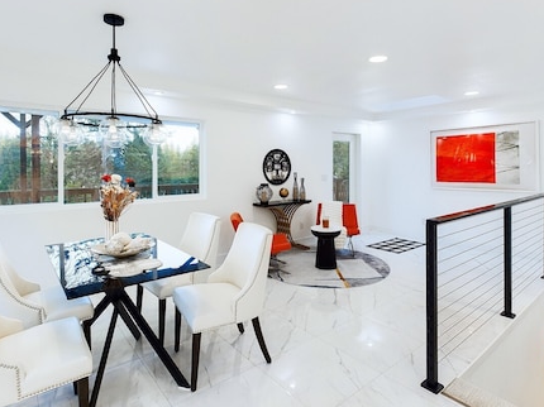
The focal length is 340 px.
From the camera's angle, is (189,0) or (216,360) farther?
(216,360)

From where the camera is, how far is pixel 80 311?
2334 millimetres

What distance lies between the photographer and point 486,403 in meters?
2.04

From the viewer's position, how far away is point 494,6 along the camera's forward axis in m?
2.17

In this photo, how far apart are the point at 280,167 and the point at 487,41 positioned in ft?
11.2

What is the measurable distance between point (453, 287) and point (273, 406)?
3054 millimetres

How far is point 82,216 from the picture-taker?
3.86 m

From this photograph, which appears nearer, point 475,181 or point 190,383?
point 190,383

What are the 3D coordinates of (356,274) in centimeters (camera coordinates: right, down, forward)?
(109, 91, 443)

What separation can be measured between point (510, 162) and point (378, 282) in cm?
298

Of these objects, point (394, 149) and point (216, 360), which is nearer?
point (216, 360)

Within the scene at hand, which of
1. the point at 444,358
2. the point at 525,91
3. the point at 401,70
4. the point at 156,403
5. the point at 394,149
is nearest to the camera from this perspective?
the point at 156,403

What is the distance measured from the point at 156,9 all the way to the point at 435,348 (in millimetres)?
2882

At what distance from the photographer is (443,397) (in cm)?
211

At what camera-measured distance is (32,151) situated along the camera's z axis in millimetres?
3616

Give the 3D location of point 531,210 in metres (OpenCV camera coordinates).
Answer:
(3.80, 0.08, 4.95)

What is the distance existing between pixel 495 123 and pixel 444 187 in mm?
1274

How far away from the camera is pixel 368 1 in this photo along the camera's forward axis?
2119mm

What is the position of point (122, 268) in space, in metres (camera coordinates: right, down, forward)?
(-0.95, 0.40, 2.15)

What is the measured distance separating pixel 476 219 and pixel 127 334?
551 cm

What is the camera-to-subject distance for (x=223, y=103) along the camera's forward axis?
4.68m

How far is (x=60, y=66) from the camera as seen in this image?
3.29 metres

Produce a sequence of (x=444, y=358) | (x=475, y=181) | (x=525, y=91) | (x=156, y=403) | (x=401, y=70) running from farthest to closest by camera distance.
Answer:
(x=475, y=181)
(x=525, y=91)
(x=401, y=70)
(x=444, y=358)
(x=156, y=403)
